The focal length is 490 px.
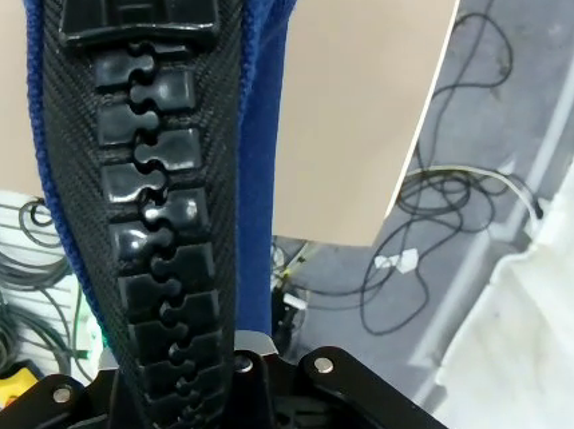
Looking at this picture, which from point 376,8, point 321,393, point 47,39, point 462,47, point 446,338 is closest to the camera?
point 47,39

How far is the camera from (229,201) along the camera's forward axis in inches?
2.95

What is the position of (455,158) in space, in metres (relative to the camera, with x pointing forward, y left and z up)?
(1.303, -0.472, 0.151)

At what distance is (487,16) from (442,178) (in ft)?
1.50

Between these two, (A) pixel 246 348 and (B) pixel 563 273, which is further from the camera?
(B) pixel 563 273

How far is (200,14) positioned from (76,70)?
1.9 centimetres

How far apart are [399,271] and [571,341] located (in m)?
0.56

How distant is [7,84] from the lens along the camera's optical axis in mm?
323

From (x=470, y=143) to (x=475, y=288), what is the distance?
465 mm

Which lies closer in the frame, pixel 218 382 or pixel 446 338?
pixel 218 382

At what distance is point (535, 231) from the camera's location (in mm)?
1351

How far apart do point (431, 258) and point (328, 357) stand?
1376mm

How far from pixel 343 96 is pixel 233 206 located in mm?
323

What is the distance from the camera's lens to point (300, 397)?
105 mm

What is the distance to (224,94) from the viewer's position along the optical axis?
0.07 meters

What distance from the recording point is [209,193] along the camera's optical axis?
0.07 m

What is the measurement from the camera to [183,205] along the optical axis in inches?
2.70

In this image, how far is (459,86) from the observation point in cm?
121.6

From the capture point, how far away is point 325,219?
0.43m

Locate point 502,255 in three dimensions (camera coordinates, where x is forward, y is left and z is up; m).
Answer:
(1.400, -0.663, -0.129)

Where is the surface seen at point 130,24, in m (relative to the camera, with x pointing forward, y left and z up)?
(0.060, 0.021, 0.026)

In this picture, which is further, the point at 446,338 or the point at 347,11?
the point at 446,338

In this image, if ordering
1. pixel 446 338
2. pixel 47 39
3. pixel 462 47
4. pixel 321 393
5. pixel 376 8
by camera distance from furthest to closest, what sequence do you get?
pixel 446 338 > pixel 462 47 > pixel 376 8 > pixel 321 393 > pixel 47 39
